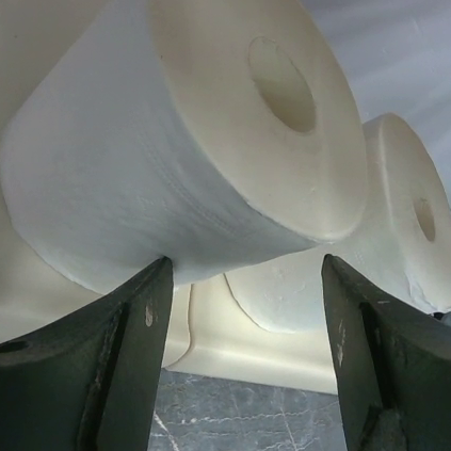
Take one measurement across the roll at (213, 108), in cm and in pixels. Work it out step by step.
Actual span ≈ 14.2 cm
Edges: (0, 171), (342, 71)
Span in pixels = √((342 − 0)² + (171 − 71)²) = 356 px
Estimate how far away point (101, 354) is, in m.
0.079
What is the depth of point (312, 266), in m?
0.198
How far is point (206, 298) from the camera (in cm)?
22.3
